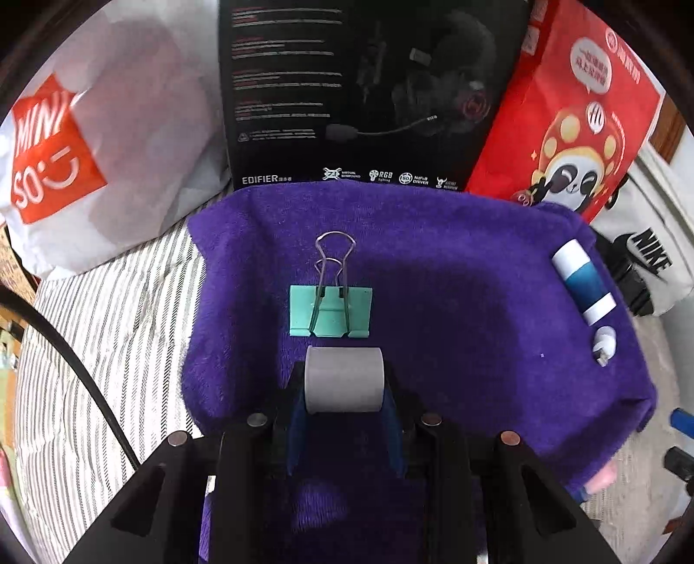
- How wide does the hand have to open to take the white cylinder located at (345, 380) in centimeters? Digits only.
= 3.1
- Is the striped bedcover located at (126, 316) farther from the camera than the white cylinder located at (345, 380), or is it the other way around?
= striped bedcover
